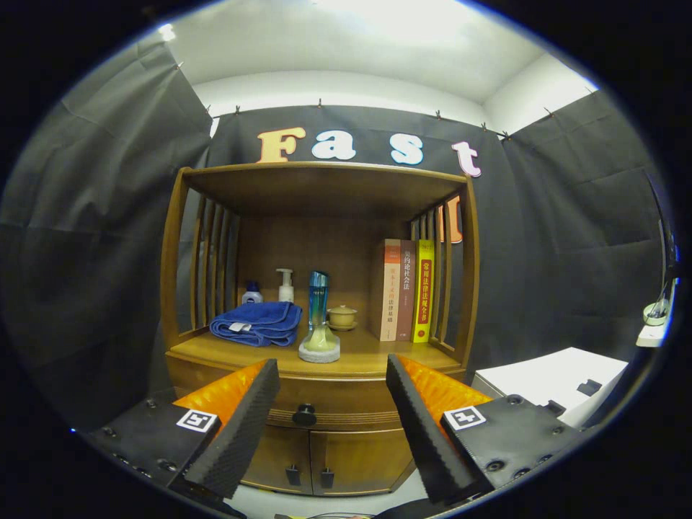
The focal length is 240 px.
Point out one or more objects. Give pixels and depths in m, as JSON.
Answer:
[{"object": "countertop", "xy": [365, 353], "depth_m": 0.463}, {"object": "pale flask-shaped bottle", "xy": [319, 342], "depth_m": 0.413}, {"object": "drawer", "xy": [329, 407], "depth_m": 0.336}]

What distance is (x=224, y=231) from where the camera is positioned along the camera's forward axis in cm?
61.6

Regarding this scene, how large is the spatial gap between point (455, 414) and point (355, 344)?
0.488 metres

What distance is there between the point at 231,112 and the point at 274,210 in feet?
4.933

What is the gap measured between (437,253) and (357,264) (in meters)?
0.281

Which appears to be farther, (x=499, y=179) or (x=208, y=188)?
(x=499, y=179)

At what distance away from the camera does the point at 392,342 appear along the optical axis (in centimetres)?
55.1

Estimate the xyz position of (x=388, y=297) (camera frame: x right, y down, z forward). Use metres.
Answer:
(0.107, 0.107, 0.574)

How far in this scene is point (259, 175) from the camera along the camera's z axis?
1.379 ft

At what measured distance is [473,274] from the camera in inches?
15.36

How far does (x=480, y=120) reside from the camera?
1.580 m

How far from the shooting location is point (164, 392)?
0.644 m

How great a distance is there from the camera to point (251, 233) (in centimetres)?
73.8

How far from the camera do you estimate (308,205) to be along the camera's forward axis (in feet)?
2.093

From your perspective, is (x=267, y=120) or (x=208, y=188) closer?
(x=208, y=188)

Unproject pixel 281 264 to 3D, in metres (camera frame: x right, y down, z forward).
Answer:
(-0.206, 0.016, 0.737)

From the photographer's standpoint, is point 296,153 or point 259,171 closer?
point 259,171

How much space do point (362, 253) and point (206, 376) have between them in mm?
601
